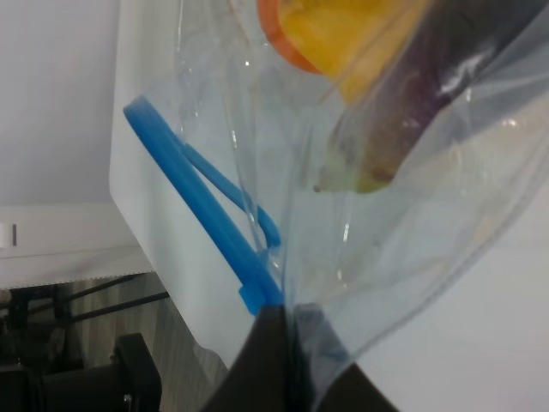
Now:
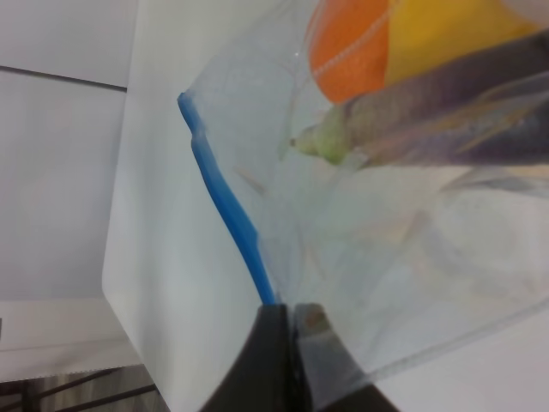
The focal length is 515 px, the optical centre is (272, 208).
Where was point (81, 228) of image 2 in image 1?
[83, 128]
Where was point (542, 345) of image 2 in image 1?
out of view
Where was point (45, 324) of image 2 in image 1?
[61, 230]
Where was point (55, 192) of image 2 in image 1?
[51, 87]
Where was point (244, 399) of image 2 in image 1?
on the gripper
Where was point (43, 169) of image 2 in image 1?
[36, 60]
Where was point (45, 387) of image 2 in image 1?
[73, 290]
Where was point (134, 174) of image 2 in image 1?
[135, 64]
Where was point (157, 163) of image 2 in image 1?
[158, 48]
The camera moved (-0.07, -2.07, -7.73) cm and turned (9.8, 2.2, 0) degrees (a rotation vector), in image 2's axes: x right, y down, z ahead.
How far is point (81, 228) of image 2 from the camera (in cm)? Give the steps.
Match in image 1: (83, 128)
Lens distortion: small
Corrected for the turn = (83, 128) rotated by (-9.8, -2.2, 0) degrees = (63, 216)
Parallax in x = 63 - 81 = -18 px
Pixels from centre = 63 - 272 = -209 px
Depth = (focal length * move right - pixels from centre * move ahead) / parallax = (515 * (-0.07) - (-209) * (-7.73)) / (-18) = (-36.05 - 1615.57) / (-18) = -1651.62 / (-18) = 91.8 cm
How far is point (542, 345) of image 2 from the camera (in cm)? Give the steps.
Match in image 1: out of view, so can't triangulate
Depth: about 26.6 cm
